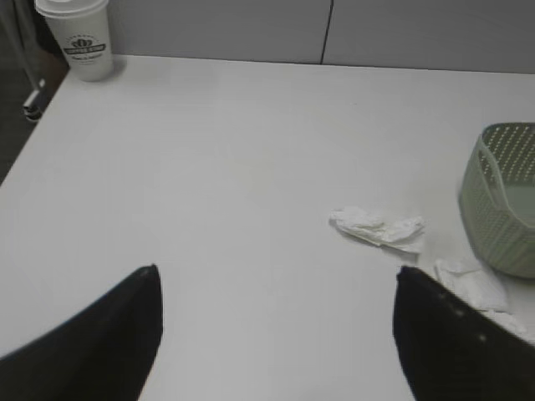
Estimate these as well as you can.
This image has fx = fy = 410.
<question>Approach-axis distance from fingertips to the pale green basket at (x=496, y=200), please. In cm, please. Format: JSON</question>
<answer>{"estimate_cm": 27.2}</answer>
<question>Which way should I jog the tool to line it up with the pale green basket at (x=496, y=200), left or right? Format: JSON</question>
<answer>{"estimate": "right"}</answer>
